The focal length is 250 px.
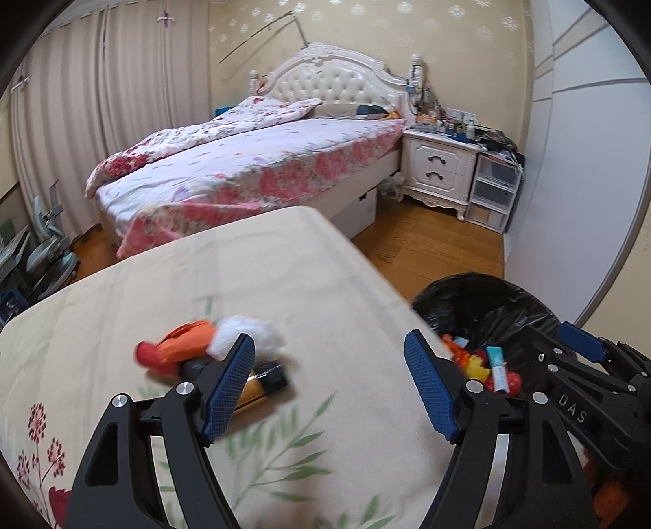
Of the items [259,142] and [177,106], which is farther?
[177,106]

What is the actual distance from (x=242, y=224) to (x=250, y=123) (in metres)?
1.369

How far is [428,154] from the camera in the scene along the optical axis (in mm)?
1452

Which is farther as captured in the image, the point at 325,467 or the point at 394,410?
the point at 394,410

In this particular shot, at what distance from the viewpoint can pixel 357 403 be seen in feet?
0.490

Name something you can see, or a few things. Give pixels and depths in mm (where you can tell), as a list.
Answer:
- black cap (265,380): 145 mm
- orange wrapper (178,346): 150 mm
- cloth-covered table (252,277): 249 mm
- white nightstand (440,171): 1486 mm
- white crumpled wad (248,332)
- floral cover (252,171): 646 mm

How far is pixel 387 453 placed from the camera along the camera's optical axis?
12.1 cm

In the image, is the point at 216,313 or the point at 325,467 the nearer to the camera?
the point at 325,467

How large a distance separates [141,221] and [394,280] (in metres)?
1.045

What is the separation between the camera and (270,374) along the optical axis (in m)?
0.149

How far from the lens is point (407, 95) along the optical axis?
153.6 cm

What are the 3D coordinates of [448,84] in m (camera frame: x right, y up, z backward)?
(0.936, 1.475, -1.369)

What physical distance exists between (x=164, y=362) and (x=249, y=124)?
157.5 centimetres

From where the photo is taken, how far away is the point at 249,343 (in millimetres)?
109

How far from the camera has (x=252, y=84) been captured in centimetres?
214.4

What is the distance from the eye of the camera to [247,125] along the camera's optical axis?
128.6 centimetres

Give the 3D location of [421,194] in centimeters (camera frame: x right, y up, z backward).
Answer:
(66.8, 56.6, -165.2)

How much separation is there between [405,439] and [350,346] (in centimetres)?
8.2
